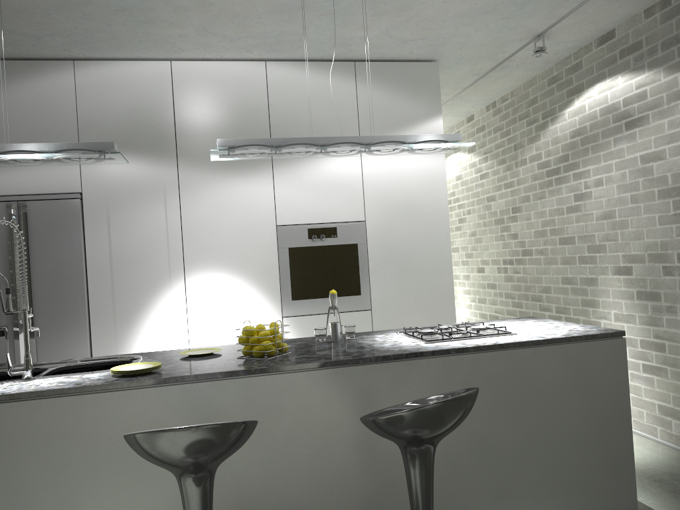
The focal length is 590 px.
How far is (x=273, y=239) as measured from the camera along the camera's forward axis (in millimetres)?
4478

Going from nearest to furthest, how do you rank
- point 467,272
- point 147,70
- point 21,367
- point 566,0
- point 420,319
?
point 21,367 → point 566,0 → point 147,70 → point 420,319 → point 467,272

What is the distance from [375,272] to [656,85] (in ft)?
7.70

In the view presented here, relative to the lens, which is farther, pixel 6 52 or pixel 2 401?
pixel 6 52

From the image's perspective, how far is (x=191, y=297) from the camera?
435 centimetres

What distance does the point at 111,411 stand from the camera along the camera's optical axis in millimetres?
2429

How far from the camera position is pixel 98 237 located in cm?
422

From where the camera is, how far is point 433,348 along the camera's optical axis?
275 cm

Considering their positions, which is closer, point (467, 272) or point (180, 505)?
point (180, 505)

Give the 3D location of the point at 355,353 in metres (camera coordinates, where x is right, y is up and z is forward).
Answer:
(0.07, -0.46, 2.77)

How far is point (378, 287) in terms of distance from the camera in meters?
4.64

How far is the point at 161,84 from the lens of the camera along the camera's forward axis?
4.34 meters

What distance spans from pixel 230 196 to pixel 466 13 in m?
2.09

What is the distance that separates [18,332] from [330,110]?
9.03ft

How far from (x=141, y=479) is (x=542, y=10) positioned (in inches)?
145

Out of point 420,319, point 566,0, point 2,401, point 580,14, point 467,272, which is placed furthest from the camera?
point 467,272

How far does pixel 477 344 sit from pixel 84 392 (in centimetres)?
175

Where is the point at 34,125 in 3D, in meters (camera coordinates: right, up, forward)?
(-2.16, 0.91, 4.16)

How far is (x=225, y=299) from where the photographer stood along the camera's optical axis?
14.4ft

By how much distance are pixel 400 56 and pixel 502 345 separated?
275cm

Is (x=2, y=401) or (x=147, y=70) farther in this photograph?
(x=147, y=70)

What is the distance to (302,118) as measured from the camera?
4.55 metres

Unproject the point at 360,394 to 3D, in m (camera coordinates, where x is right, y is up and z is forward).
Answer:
(0.09, -0.62, 2.64)
